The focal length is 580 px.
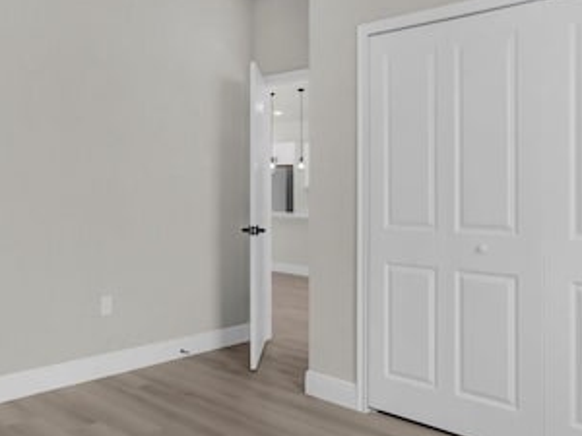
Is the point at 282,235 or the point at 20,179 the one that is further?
the point at 282,235

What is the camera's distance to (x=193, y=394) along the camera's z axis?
11.9 ft

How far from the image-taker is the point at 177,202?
4.45 m

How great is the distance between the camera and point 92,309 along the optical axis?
3.93 metres

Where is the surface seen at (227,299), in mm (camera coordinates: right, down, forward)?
(-524, 669, 4845)

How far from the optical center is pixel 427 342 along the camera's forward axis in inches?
122

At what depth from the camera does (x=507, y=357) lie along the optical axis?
9.14ft

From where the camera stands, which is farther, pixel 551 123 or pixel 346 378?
pixel 346 378

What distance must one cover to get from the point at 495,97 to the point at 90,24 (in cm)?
265

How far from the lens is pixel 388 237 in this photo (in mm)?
3227

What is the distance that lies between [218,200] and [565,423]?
3014mm

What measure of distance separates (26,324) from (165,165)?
146 centimetres

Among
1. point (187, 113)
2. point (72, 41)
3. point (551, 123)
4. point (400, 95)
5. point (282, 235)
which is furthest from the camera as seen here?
point (282, 235)

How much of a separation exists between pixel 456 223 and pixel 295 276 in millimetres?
6154

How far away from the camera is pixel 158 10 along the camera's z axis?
4.23m

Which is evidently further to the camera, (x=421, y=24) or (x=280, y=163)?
(x=280, y=163)

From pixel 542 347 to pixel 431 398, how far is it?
2.22ft

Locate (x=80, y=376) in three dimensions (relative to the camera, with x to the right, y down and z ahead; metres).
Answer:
(-1.38, 1.03, 3.85)

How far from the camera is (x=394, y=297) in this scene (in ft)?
10.6

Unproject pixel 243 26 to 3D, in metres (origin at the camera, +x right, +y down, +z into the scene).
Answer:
(-0.41, -1.64, 4.89)

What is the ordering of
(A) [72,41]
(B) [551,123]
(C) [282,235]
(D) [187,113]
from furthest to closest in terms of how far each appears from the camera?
1. (C) [282,235]
2. (D) [187,113]
3. (A) [72,41]
4. (B) [551,123]

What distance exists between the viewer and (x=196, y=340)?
15.0 feet

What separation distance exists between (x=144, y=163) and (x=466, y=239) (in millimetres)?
2389
